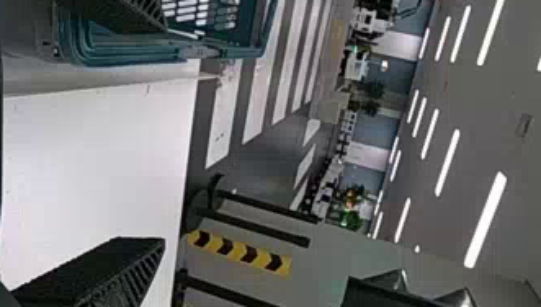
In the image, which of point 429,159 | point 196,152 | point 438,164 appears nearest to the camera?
point 196,152

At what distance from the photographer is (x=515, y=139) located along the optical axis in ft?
12.05

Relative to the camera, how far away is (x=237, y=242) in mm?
2681

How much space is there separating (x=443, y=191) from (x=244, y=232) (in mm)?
4418

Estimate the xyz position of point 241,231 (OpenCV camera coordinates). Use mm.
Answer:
(-225, 613, 2873)

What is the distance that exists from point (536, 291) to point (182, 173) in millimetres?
3229

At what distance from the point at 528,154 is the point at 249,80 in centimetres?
283.0

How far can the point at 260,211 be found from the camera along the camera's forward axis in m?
3.37

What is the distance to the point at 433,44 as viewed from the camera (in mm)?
10883

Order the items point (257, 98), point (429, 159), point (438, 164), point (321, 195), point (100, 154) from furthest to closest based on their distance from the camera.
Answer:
1. point (321, 195)
2. point (429, 159)
3. point (438, 164)
4. point (257, 98)
5. point (100, 154)

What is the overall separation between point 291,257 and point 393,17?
872.5cm

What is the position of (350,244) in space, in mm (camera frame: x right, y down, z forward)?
(684, 769, 3002)

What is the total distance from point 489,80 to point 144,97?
571.0 centimetres

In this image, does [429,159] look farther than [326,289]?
Yes

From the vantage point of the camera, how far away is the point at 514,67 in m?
4.16

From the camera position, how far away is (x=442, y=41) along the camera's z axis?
371.56 inches

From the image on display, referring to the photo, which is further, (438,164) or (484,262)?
(438,164)

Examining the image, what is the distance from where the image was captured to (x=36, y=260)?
411mm

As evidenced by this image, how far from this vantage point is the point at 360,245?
3.01 m

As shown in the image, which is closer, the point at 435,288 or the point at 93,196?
the point at 93,196

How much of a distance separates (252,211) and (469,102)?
4459 millimetres

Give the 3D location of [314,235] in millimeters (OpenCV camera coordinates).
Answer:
(383, 703, 3045)

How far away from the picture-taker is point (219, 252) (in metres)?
2.69
